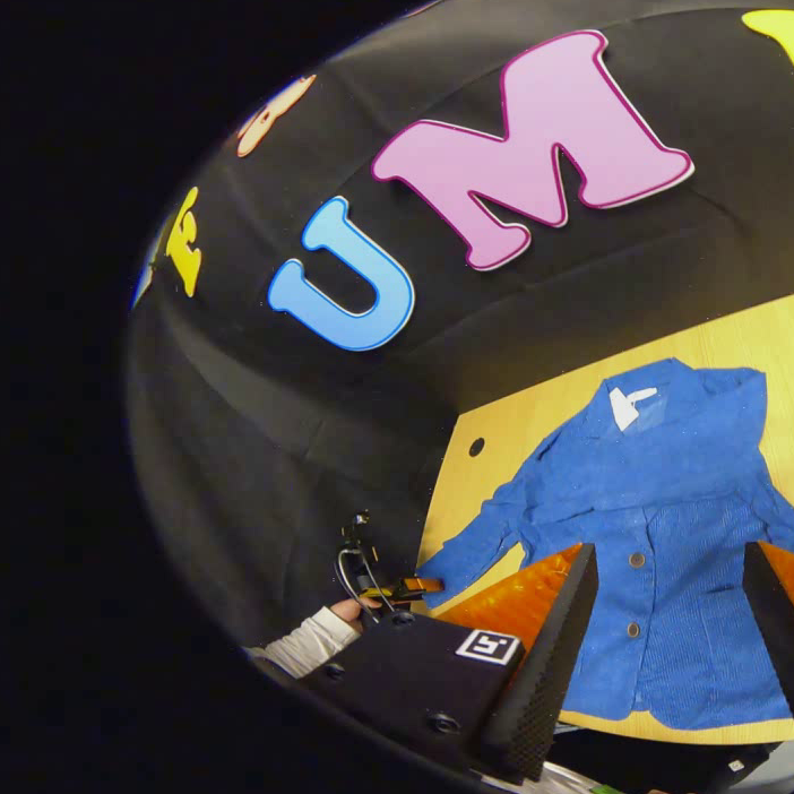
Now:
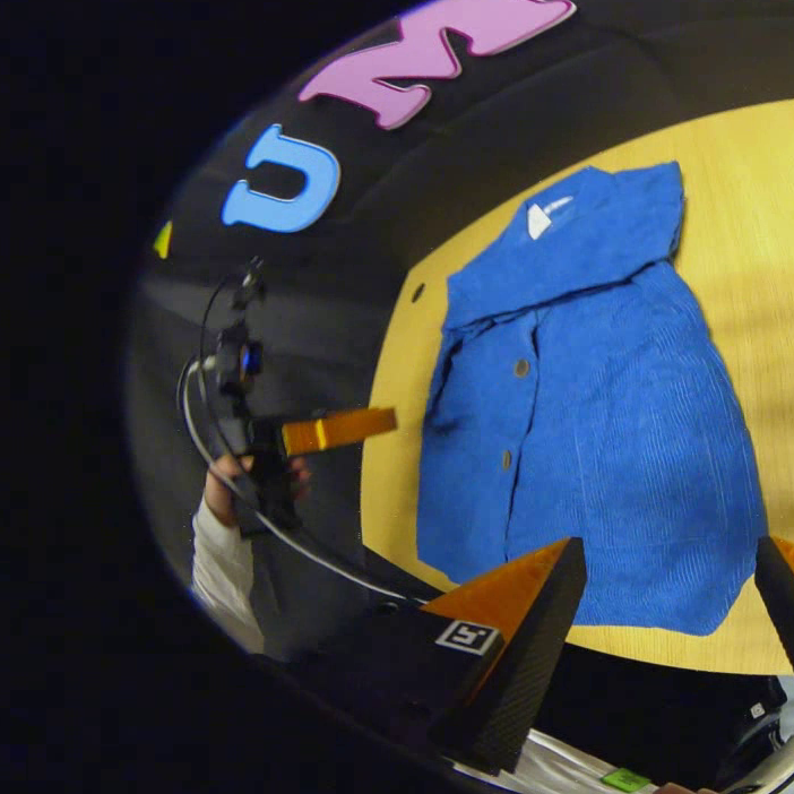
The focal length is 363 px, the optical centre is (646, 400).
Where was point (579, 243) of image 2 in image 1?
[677, 449]
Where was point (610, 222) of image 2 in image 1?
[707, 429]
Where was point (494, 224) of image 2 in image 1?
[567, 395]
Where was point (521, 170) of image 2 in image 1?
[600, 342]
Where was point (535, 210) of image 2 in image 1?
[618, 396]
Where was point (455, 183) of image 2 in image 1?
[530, 346]
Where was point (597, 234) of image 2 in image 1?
[697, 441]
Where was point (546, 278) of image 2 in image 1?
[648, 479]
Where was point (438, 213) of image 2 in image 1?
[505, 369]
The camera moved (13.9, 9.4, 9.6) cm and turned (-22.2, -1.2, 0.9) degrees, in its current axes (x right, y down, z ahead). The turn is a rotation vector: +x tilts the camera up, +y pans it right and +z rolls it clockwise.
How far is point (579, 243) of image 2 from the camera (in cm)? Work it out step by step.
Match in image 1: (677, 449)
Lens distortion: too large to triangulate
Depth ≈ 40.6 cm
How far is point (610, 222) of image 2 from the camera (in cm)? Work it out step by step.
Match in image 1: (707, 429)
Lens distortion: too large to triangulate
Depth ≈ 38.8 cm
